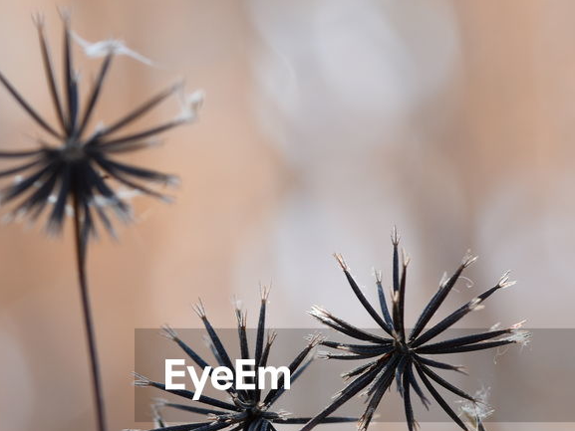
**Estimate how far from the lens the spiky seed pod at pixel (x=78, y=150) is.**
About 14.9 centimetres.

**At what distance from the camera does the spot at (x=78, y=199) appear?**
About 15.0 centimetres.

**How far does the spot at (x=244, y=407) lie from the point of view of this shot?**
About 16.1 centimetres.

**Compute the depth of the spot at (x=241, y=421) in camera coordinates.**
About 16.1 centimetres.

